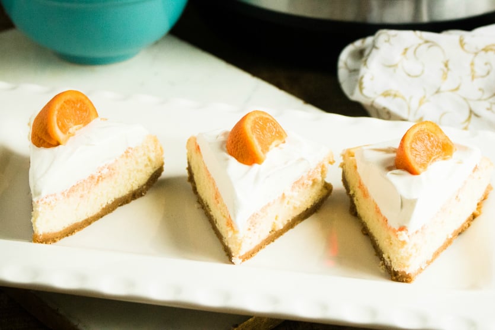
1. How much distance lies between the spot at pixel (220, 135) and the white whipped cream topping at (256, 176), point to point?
43 mm.
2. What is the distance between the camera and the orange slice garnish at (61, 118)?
505 mm.
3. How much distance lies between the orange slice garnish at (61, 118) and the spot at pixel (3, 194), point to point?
70 mm.
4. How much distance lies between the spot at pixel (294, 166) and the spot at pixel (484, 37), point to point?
238 mm.
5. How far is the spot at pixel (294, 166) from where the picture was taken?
501 mm.
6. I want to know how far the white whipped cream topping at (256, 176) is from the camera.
487 mm.
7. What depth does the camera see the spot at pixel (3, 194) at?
539 mm.
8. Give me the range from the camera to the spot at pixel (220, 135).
515 mm.
